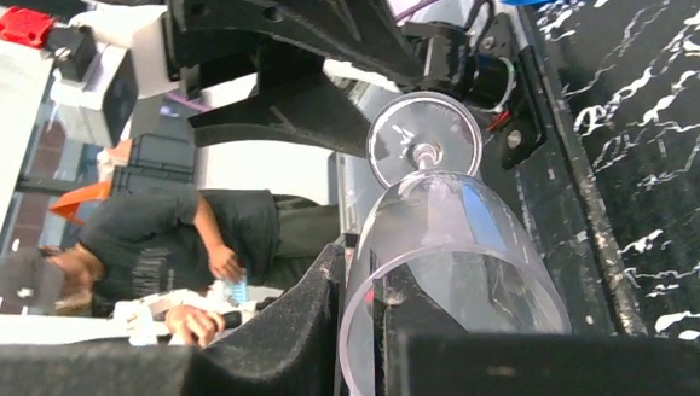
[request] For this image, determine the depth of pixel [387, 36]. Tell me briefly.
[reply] The range from the camera to pixel [387, 36] is 26.4cm.
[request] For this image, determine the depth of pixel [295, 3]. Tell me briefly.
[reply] The range from the camera to pixel [295, 3] is 25.5cm.
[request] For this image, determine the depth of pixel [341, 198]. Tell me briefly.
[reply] The range from the camera to pixel [341, 198] is 110.9cm.
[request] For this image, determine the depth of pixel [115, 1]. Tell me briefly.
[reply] The range from the camera to pixel [115, 1] is 34.5cm.
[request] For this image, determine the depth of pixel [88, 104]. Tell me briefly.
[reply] The range from the camera to pixel [88, 104] is 25.0cm.
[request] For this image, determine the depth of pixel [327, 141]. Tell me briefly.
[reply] The range from the camera to pixel [327, 141] is 31.6cm.
